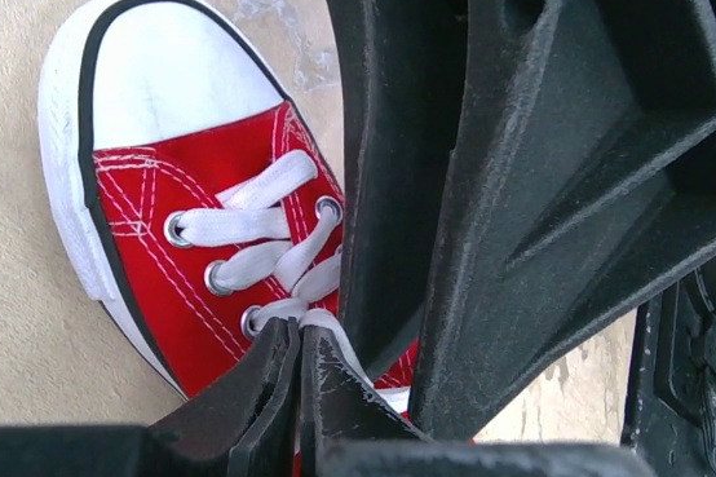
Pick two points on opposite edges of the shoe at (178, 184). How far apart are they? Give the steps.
True span ≈ 7.6 cm
Edges: (58, 227), (310, 137)
Apparent span = √((310 − 58)² + (227 − 137)²) = 268 px
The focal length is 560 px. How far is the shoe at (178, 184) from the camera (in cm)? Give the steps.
Depth = focal length × true span / apparent span = 560 × 7.6 / 268 = 15.9 cm
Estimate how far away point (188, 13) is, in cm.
16.0
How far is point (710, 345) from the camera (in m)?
0.342
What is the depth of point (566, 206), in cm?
10.2
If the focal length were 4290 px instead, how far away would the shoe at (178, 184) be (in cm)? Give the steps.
Depth = focal length × true span / apparent span = 4290 × 7.6 / 268 = 121.7 cm
